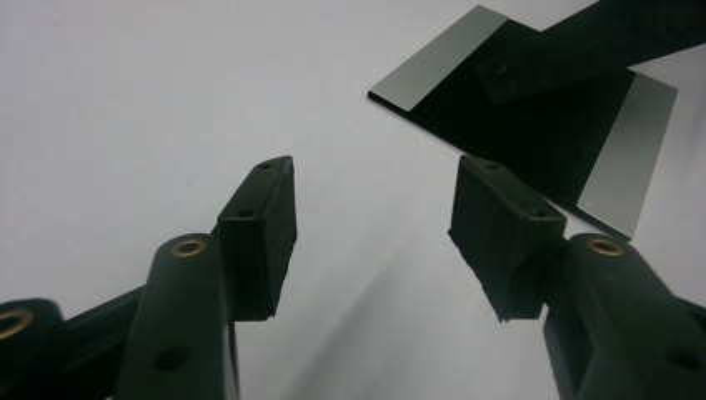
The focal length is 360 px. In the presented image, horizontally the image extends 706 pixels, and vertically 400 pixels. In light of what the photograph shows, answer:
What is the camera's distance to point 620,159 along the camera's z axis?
21.8cm

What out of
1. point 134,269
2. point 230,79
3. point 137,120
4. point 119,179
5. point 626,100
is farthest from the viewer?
point 626,100

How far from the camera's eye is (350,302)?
0.493ft

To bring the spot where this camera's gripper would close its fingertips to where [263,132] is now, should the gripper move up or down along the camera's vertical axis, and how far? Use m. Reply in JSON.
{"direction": "up", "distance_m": 0.034}

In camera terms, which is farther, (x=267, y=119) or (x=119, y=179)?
(x=267, y=119)

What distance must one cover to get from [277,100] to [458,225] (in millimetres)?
154

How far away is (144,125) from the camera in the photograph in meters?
0.199

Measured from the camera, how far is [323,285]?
6.04 inches

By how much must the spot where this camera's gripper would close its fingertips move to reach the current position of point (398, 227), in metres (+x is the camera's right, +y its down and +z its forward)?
(0.017, 0.018, 0.067)

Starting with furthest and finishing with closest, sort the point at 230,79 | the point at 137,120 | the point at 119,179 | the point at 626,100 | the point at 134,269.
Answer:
the point at 626,100
the point at 230,79
the point at 137,120
the point at 119,179
the point at 134,269

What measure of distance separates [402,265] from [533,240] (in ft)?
0.293

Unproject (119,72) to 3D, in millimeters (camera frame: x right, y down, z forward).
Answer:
(-146, -80, 224)

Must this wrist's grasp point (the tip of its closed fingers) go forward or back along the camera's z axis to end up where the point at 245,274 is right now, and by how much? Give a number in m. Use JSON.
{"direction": "back", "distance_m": 0.028}

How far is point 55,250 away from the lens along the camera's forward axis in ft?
0.497

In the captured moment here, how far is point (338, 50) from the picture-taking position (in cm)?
26.1

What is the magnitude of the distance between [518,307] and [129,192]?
173 millimetres

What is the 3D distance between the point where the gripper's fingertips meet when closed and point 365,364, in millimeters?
72

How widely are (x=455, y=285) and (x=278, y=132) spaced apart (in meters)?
0.125

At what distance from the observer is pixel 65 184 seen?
0.171 meters

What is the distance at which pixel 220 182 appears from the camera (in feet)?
0.593

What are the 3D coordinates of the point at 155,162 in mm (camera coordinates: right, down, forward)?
(-101, -19, 185)

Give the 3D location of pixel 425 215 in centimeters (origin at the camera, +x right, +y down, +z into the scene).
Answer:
(3.6, 0.8, 18.0)

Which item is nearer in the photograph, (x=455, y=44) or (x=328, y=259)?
(x=328, y=259)

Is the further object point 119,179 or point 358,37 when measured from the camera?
point 358,37

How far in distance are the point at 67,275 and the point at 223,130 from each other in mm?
100

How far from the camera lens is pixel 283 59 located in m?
0.249

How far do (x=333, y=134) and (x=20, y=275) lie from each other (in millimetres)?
154
